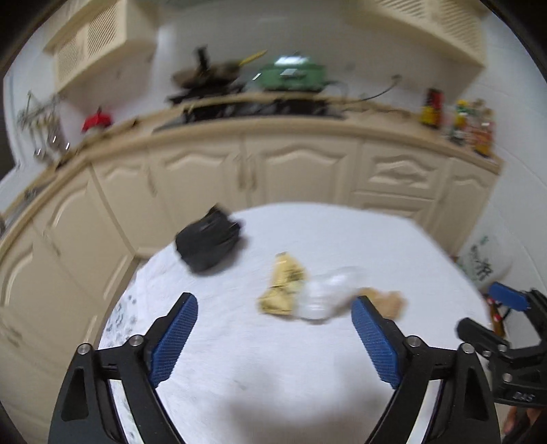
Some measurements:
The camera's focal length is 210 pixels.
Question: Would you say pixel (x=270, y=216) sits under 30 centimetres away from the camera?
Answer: no

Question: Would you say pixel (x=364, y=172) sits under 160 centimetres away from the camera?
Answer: yes

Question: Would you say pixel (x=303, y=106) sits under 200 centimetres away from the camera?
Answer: yes

